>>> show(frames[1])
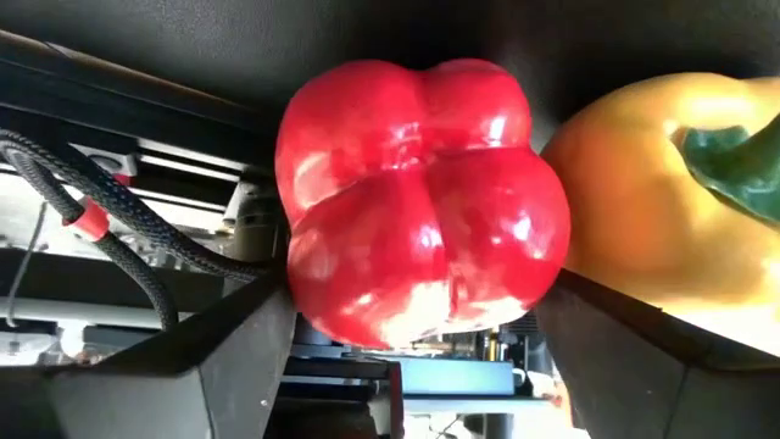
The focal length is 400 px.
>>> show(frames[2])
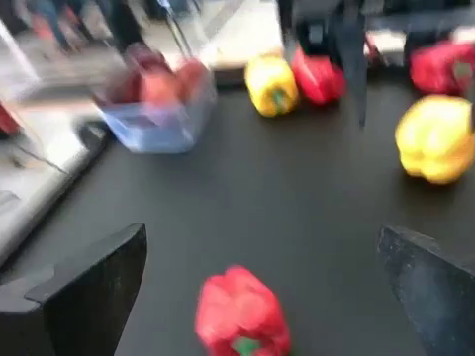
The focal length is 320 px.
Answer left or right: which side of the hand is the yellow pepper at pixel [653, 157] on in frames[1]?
right
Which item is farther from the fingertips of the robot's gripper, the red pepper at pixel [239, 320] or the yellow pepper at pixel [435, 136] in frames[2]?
yellow pepper
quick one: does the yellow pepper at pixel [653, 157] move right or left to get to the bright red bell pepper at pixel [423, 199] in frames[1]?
left
